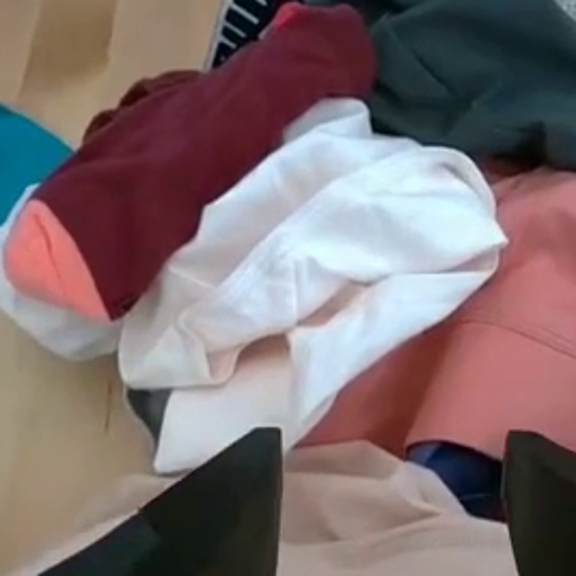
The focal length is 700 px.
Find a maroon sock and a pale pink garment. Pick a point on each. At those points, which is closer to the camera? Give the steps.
Maroon sock: pixel (206, 152), depth: about 23.1 cm
Pale pink garment: pixel (421, 561), depth: about 18.5 cm
Depths: 18.5 < 23.1
Closer to the camera: pale pink garment
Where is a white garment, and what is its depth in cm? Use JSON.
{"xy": [324, 259], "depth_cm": 20.8}
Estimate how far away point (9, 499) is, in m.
0.282
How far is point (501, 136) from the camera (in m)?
0.256
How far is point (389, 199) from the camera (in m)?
0.210
